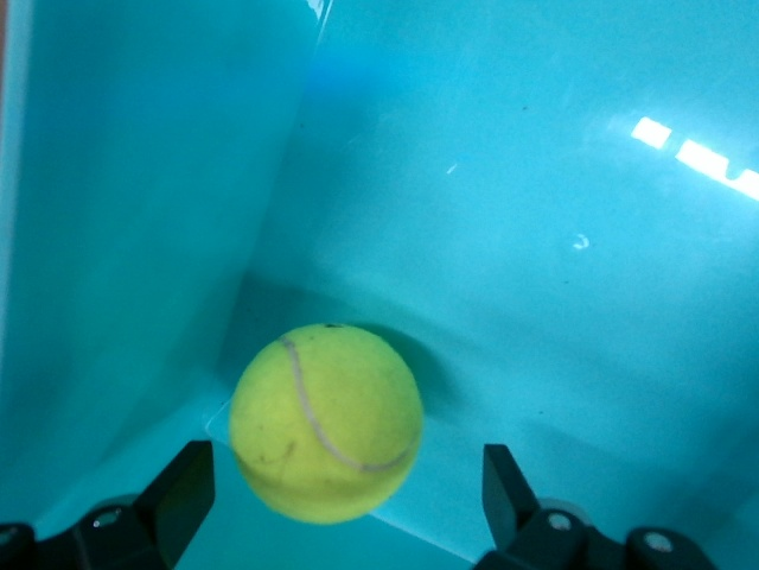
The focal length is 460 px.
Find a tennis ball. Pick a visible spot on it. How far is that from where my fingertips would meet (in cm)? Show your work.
Where the fingertips would meet: at (352, 454), depth: about 16.4 cm
Tennis ball: at (325, 416), depth: about 14.0 cm
Forward = object depth - fingertip depth = 14.0 - 16.4 = -2.4 cm
Right of the fingertips: about -0.7 cm
Down from the fingertips: about -2.0 cm
Total distance = sqrt(forward^2 + right^2 + down^2) = sqrt((-2.4)^2 + (-0.7)^2 + (-2.0)^2) = 3.2 cm
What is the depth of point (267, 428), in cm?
14.3
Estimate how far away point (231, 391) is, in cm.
20.8
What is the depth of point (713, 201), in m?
0.148
